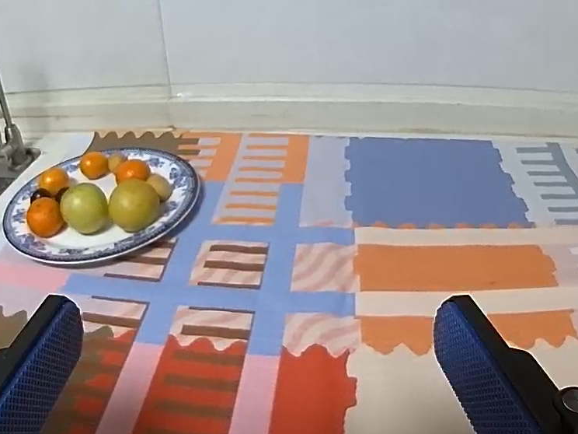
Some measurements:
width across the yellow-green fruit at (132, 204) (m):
0.05
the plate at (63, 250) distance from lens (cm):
42
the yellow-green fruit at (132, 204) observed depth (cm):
43
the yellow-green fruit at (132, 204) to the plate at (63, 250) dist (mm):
81
